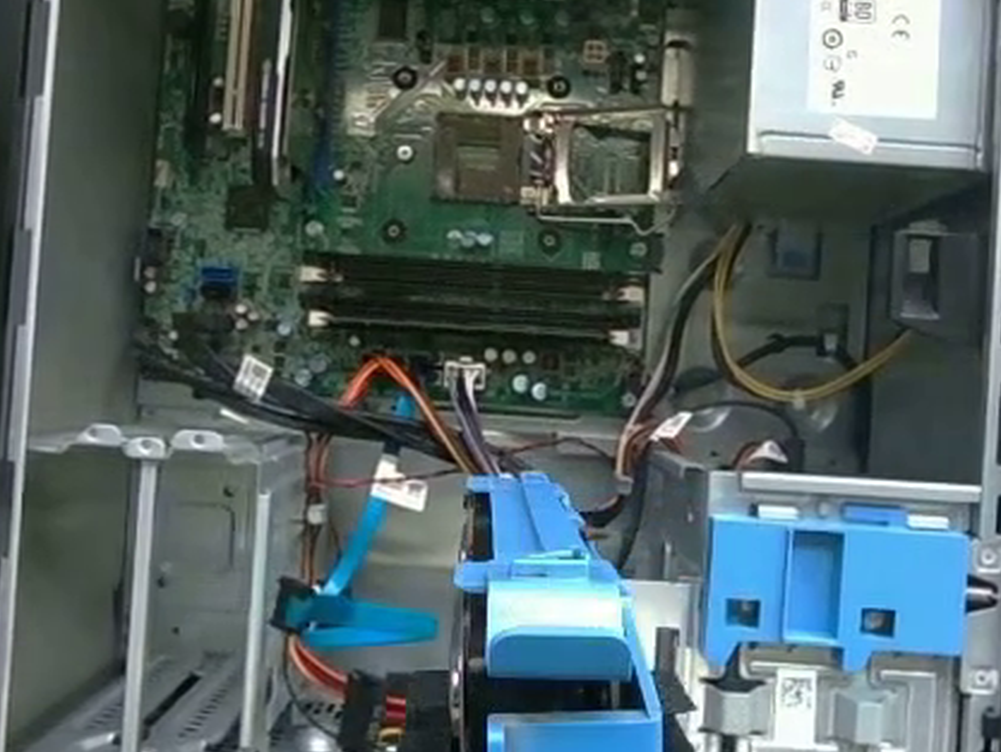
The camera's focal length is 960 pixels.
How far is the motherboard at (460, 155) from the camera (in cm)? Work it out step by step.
Actual span ≈ 24.7 cm
Opposite edges: (159, 128), (673, 175)
Span in the image = √((673 - 159)² + (175 - 128)²) = 516 px
Depth = focal length × actual span / span in the image = 960 × 24.7 / 516 = 46.0 cm
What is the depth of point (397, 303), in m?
0.45
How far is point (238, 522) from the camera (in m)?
0.47
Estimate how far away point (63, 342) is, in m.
0.38
